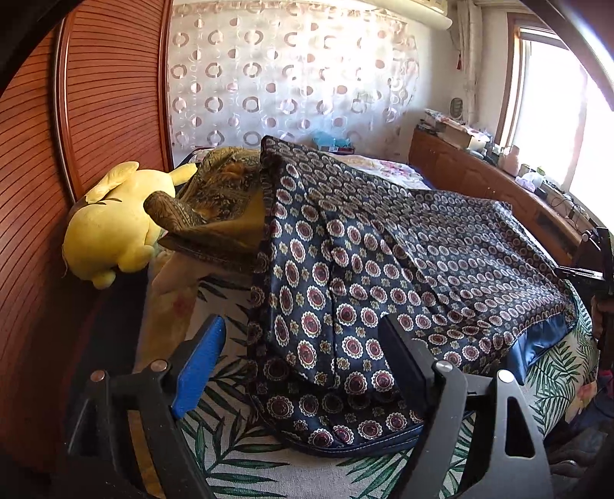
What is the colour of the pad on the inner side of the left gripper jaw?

The pad is blue.

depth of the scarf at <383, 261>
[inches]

7.3

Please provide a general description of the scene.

The photo shows a room in which a dark cloth with a repeating round pattern is spread over a surface covered with leaf-print fabric. A yellow plush toy and a brown and gold cloth lie to the left, while a sheer curtain with ring patterns hangs at the back. A cluttered wooden ledge runs beneath a bright window on the right, and two gripper jaws are visible in the foreground.

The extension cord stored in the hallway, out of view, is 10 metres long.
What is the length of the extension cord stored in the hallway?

10 metres

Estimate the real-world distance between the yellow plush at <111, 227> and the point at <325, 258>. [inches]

17.1

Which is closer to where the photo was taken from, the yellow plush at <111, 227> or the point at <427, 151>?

yellow plush at <111, 227>

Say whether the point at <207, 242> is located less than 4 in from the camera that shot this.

No

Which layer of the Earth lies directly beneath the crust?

The mantle lies directly beneath the Earth's crust.

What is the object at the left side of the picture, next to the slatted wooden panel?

A yellow plush toy

